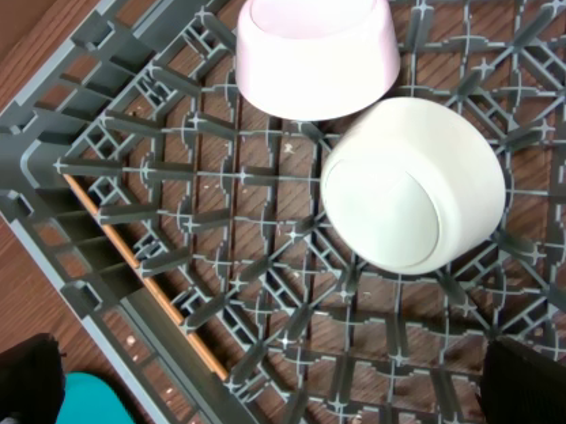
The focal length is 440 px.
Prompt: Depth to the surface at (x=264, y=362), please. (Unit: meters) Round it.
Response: 0.40 m

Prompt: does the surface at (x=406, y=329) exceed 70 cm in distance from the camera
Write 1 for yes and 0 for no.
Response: 0

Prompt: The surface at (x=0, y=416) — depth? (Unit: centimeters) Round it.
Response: 7 cm

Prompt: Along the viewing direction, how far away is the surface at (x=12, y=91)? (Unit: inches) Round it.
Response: 18 in

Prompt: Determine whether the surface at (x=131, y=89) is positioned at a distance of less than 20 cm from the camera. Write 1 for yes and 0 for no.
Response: 0

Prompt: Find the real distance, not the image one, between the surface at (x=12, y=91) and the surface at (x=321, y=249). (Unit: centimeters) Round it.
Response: 36 cm

